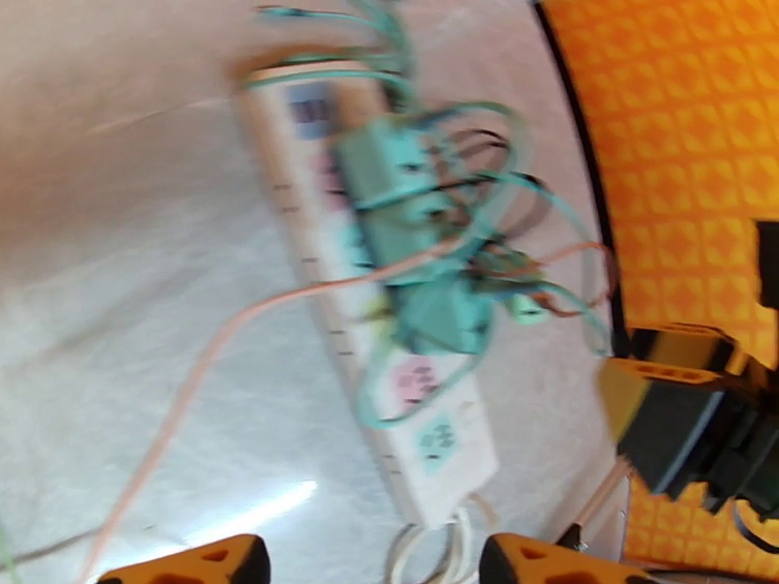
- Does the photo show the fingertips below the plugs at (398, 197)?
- Yes.
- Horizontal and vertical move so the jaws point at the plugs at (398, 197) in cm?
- 1.3 cm to the right, 5.0 cm up.
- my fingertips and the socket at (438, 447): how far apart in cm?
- 18.3 cm.
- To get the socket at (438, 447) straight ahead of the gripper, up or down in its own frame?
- Down.
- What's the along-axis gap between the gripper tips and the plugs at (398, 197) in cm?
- 14.4 cm.
